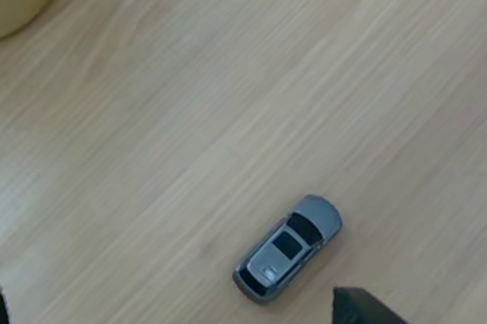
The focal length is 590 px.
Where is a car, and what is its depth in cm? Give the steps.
Position in the image: (264, 273)
Edges: (245, 292), (329, 204)
Apparent span = √((329 - 245)² + (292 - 204)²) = 122 px
Real span ≈ 6.6 cm
Distance from the camera = focal length · real span / apparent span = 590 · 6.6 / 122 = 31.9 cm
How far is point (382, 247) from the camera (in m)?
0.324
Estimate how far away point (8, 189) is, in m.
0.350
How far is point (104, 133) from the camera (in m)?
0.361
